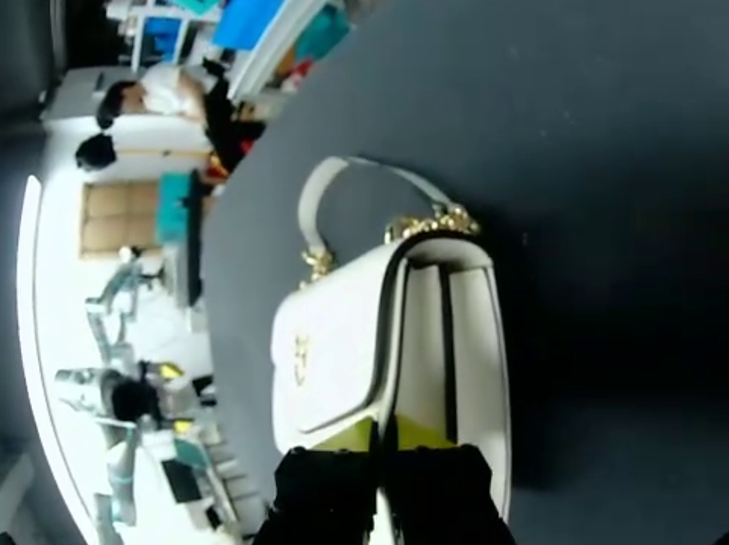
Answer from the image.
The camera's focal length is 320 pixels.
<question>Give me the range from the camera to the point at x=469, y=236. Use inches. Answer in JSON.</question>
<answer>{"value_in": 5.2}</answer>
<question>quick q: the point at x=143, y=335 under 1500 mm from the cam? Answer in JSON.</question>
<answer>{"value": false}</answer>
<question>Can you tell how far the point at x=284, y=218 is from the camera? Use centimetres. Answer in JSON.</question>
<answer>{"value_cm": 37.5}</answer>
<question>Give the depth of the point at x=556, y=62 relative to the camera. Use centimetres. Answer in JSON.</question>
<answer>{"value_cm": 11.7}</answer>
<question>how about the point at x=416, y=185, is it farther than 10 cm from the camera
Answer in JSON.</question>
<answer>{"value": true}</answer>
